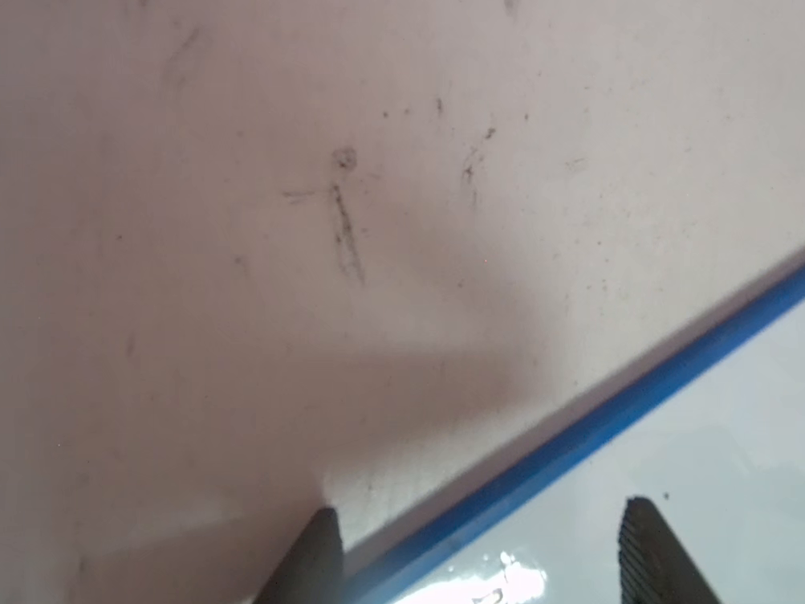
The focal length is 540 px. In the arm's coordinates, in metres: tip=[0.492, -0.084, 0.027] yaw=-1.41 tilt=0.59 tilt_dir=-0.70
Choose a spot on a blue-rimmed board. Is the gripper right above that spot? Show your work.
Blue-rimmed board: pixel (774, 436)
Going straight down, the gripper lands at: (435, 505)
Offset right in the image ≈ 0.102 m
Offset up in the image ≈ -0.006 m (measured parallel to the ground, though from here the point appears above the landing spot)
Image right, in the arm's axes = (cos(yaw), sin(yaw)) = (cos(-1.41), sin(-1.41)) = (0.160, -0.987)
Image up, in the arm's axes = (-sin(yaw), cos(yaw)) = (0.987, 0.160)
Move = offset right * image right + offset up * image up = 0.102 * (0.160, -0.987) + (-0.006) * (0.987, 0.160) = (0.010, -0.102) m
Target = tip + move = (0.492, -0.084) + (0.010, -0.102) = (0.502, -0.186) m
Length of the move = sqrt(0.010^2 + (-0.102)^2) = 0.102 m
Lined up (within 0.02 m)? 0.102 >= 0.02, so no
